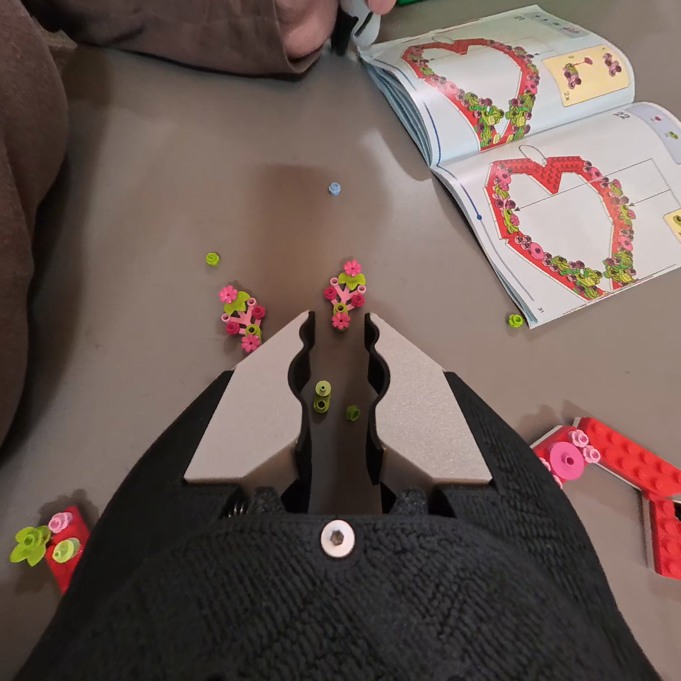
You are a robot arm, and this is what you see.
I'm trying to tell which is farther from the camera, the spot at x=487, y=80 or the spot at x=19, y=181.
spot at x=487, y=80

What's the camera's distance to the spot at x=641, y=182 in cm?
18.7

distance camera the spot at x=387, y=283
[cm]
17.1

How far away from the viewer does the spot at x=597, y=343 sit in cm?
16.2

